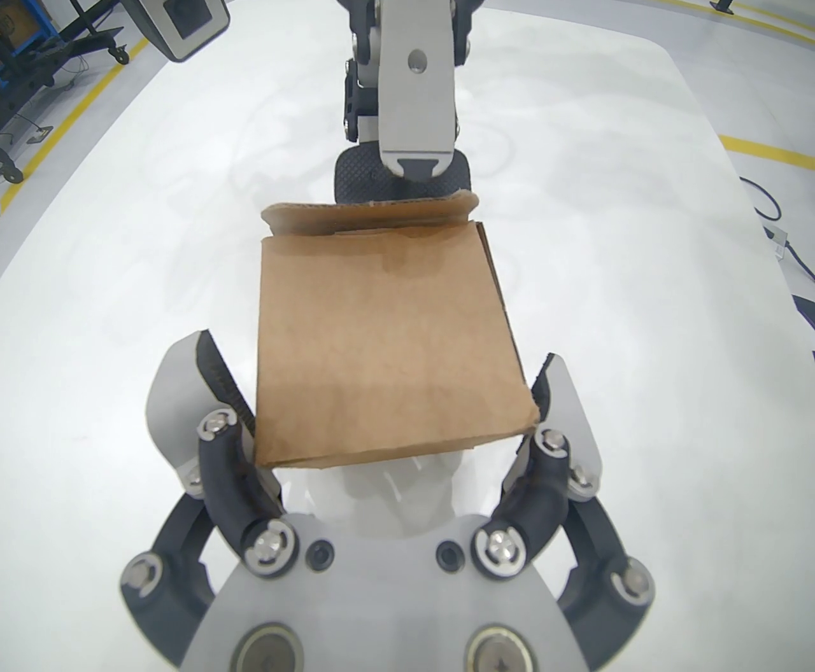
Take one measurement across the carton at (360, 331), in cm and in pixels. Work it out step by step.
True size ≈ 7.9 cm
Endpoints: (257, 339), (508, 321)
Size in pixels = √((508 − 257)² + (339 − 321)²) = 252 px
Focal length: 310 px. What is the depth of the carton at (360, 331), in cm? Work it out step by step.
Distance = focal length × true size / size in pixels = 310 × 7.9 / 252 = 9.7 cm
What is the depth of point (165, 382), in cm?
8.2
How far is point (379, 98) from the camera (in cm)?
8.5
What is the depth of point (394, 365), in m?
0.09
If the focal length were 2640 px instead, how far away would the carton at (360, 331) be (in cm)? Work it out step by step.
Distance = focal length × true size / size in pixels = 2640 × 7.9 / 252 = 82.8 cm
